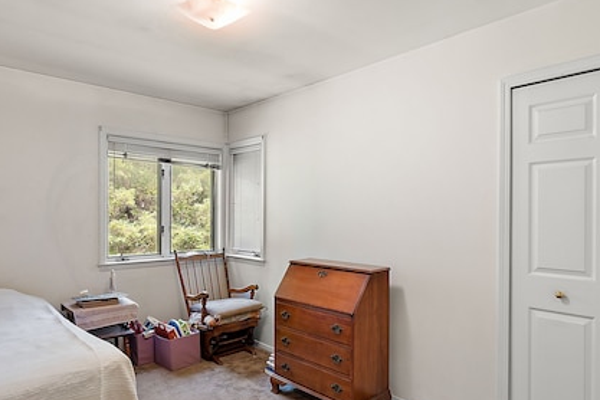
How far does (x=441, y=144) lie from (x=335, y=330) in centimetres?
144

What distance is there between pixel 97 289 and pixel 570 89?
3.90 meters

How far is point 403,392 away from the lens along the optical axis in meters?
2.84

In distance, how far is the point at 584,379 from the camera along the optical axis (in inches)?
81.9

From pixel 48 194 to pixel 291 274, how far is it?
2.18 metres

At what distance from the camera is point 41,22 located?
99.7 inches

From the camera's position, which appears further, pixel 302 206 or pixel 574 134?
pixel 302 206

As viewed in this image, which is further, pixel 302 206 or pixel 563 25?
pixel 302 206

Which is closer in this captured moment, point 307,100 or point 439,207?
point 439,207

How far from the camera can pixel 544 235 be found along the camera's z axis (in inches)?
89.0

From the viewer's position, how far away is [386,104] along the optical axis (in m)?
3.06

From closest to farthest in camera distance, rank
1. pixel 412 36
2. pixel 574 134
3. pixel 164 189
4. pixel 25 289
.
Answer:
1. pixel 574 134
2. pixel 412 36
3. pixel 25 289
4. pixel 164 189

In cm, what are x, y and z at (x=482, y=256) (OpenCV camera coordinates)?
(114, 36, 249)

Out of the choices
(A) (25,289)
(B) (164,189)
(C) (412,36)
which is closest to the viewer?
(C) (412,36)

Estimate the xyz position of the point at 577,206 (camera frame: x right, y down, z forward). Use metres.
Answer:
(1.49, 0.04, 2.15)

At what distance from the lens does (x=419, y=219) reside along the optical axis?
282 centimetres

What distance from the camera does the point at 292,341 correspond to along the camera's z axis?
118 inches

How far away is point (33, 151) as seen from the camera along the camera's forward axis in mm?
3415

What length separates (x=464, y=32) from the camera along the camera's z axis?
2.61 m

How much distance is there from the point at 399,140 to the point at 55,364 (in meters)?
2.47

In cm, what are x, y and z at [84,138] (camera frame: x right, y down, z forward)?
(-193, -54, 366)

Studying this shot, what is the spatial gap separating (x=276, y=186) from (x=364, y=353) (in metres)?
1.93

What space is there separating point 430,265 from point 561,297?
0.79 metres
